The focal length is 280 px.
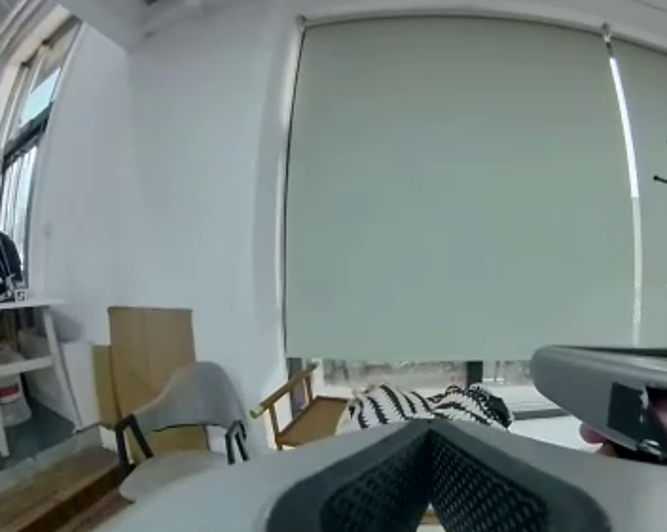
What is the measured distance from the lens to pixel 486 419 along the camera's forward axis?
63.2 cm

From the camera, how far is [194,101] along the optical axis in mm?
1419

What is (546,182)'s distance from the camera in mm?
1029

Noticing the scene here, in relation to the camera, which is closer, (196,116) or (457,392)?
(457,392)

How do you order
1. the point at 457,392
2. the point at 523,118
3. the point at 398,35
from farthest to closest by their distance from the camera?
the point at 398,35 > the point at 523,118 > the point at 457,392

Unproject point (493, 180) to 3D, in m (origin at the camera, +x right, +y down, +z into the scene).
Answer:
(0.690, -0.398, 1.114)

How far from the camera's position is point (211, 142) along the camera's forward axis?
1.36 metres

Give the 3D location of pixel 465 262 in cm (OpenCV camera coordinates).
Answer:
(56.4, -2.1, 115.0)

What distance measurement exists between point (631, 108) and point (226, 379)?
2.42 m

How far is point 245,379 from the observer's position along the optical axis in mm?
1265

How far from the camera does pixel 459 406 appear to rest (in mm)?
678

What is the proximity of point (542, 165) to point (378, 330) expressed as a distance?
42.96 inches

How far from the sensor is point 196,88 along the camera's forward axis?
56.05 inches

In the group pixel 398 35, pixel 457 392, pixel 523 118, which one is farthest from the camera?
pixel 398 35

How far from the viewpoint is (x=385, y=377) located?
1.50 meters

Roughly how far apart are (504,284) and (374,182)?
2.483 feet

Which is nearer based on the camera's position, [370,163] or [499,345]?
[499,345]

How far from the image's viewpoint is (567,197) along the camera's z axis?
993 mm

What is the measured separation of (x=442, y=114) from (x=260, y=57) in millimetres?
937

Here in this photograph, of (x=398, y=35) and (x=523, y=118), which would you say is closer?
(x=523, y=118)

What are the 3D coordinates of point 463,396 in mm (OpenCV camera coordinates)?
(354, 381, 710)

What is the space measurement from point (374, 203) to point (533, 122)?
864mm

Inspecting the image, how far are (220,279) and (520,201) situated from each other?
1.38 metres
